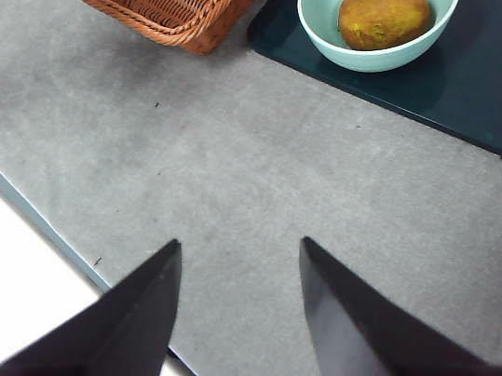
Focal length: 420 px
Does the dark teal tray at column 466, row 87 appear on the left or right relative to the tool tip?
Easy: right.
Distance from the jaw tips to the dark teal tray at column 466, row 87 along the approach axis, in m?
0.221 m in the pointing direction.
